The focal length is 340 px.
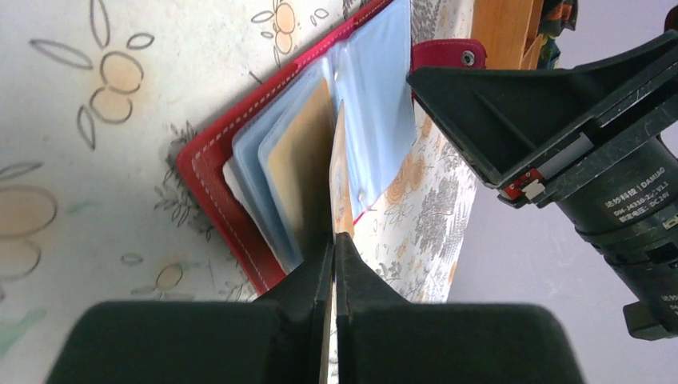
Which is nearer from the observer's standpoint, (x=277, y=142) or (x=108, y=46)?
(x=108, y=46)

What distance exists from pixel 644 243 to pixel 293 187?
18.1 cm

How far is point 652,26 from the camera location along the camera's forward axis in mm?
536

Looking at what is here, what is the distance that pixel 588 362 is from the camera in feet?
1.768

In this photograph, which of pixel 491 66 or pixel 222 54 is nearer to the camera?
pixel 222 54

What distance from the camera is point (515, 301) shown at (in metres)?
0.596

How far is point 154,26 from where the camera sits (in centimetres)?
8.3

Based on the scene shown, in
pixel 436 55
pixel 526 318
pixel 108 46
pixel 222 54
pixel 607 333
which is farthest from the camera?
pixel 607 333

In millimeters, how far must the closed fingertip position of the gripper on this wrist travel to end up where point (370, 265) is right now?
103

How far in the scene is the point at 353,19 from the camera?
15.3cm

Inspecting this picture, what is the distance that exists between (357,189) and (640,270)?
0.157 metres

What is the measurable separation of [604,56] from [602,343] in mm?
464

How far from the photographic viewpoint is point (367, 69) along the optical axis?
0.540 feet

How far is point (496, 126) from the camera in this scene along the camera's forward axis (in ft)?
0.611

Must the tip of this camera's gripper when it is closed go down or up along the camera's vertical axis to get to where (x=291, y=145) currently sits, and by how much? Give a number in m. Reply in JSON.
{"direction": "up", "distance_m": 0.036}

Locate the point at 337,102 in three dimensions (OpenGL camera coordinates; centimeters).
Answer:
(-0.2, 4.0, -14.8)

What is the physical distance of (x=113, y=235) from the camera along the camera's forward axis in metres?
0.087

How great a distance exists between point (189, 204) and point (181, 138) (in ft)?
0.067

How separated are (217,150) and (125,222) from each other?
0.032m

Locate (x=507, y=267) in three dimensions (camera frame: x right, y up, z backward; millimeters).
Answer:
(294, -127, -605)

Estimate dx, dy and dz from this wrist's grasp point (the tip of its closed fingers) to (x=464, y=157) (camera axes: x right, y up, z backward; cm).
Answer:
(8.1, 4.3, -7.0)

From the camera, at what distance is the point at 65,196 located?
7.6cm

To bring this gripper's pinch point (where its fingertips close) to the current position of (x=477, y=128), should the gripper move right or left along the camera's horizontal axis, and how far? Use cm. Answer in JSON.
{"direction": "right", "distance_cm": 7.8}

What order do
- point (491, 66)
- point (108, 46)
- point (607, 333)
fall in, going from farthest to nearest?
point (607, 333), point (491, 66), point (108, 46)

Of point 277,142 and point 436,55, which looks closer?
point 277,142

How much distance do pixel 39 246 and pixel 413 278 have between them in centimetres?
32.7

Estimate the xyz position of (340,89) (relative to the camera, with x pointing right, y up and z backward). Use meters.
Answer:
(0.000, 0.046, -0.149)
